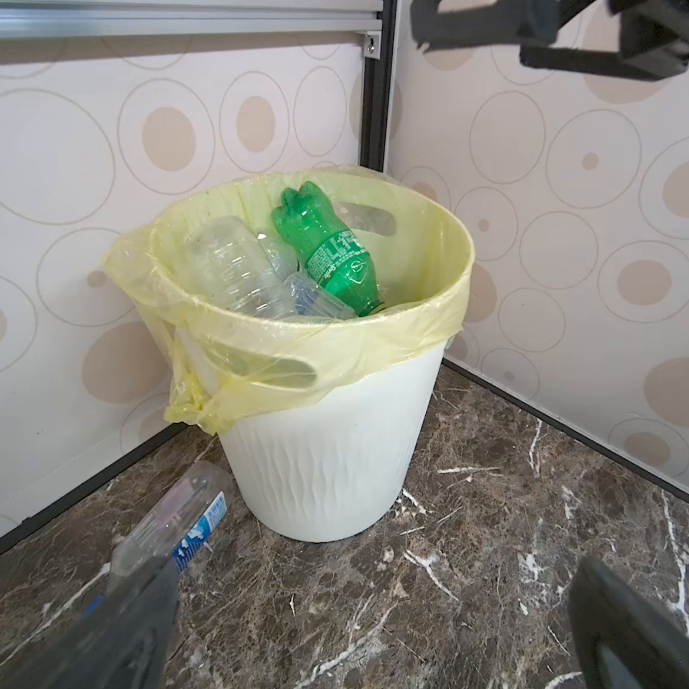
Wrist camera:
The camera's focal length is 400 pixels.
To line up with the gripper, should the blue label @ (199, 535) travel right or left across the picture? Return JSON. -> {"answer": "right"}
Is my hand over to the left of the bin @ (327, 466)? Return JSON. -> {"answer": false}
